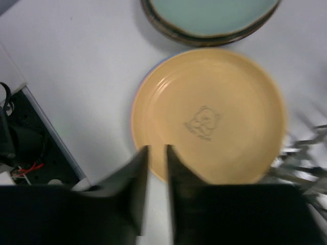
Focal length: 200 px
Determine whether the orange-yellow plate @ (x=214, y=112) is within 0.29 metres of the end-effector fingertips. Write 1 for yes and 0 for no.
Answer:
1
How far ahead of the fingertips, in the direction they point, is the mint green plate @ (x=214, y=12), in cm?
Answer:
22.6
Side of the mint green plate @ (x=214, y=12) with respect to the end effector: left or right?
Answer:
right
